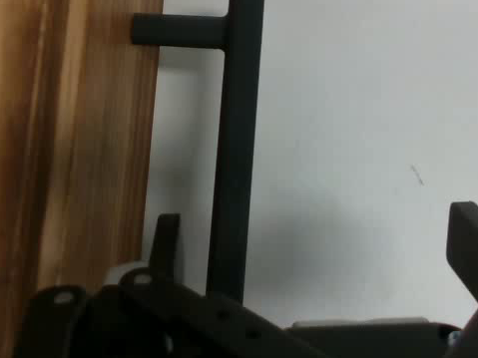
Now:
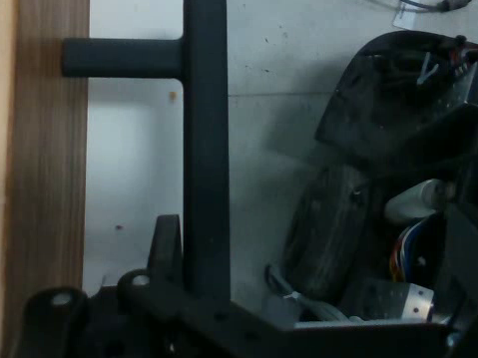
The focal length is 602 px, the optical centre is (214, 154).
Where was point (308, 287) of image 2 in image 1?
out of view
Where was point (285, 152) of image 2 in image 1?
out of view
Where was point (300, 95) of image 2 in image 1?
out of view
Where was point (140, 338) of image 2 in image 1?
moved
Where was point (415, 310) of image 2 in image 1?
out of view
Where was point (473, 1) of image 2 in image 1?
out of view
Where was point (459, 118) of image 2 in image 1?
out of view
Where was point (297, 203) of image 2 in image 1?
out of view
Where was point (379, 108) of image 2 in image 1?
out of view
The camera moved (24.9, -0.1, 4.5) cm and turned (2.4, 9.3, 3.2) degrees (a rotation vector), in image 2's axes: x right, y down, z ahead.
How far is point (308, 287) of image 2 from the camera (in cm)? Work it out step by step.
Same point in image 1: out of view, so can't triangulate
Depth ≈ 62.5 cm
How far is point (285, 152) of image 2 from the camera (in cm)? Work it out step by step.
Same point in image 1: out of view, so can't triangulate
Depth ≈ 77.3 cm
